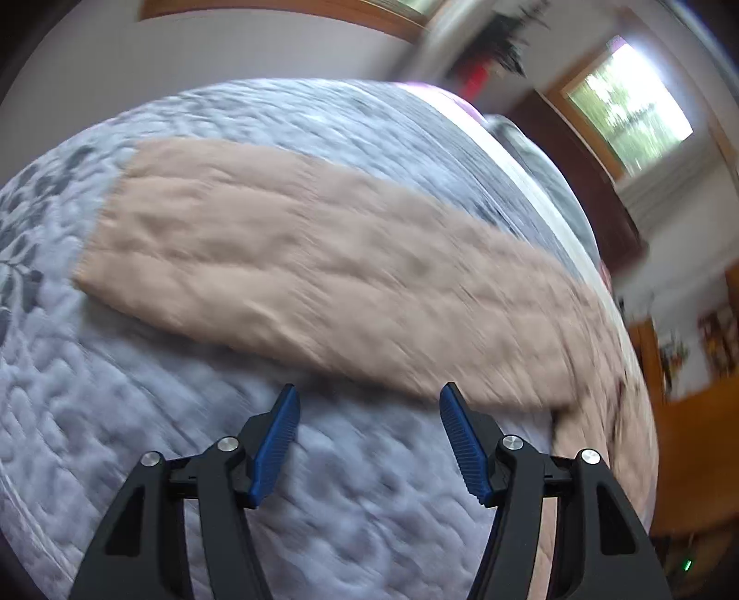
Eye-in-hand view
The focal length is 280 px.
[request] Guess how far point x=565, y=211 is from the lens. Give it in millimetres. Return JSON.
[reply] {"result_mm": 709}
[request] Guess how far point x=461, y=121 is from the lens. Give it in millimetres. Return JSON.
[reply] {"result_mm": 394}
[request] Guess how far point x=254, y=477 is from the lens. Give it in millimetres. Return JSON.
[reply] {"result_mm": 63}
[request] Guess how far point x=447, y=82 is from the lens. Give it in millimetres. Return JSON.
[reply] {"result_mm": 1410}
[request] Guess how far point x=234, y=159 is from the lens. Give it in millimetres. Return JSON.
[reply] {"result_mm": 121}
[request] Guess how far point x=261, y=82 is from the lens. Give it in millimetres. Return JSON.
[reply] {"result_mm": 184}
